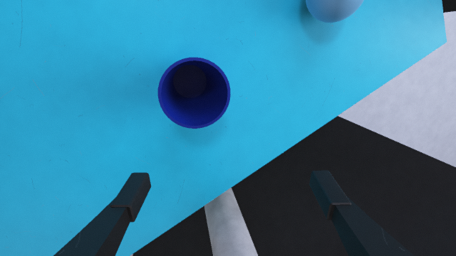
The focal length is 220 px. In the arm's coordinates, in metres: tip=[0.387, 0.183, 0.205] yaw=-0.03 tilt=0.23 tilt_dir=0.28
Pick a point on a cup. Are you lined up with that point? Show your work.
Cup: pixel (194, 92)
Spot straight below the gripper: (193, 90)
Error right in the picture ~ 0.000 m
Error up in the picture ~ -0.003 m
Picture right, in the arm's axes = (cos(yaw), sin(yaw)) = (cos(-0.03), sin(-0.03)) = (1.000, -0.030)
Picture up, in the arm's axes = (-sin(yaw), cos(yaw)) = (0.030, 1.000)
Move = error right * picture right + error up * picture up = 0.000 * (1.000, -0.030) + (-0.003) * (0.030, 1.000) = (0.000, -0.003) m
New position = tip + move = (0.387, 0.183) + (0.000, -0.003) = (0.387, 0.180) m
Distance to move = sqrt(0.000**2 + (-0.003)**2) = 0.003 m
Lined up (within 0.02 m)? 0.003 < 0.02, so yes
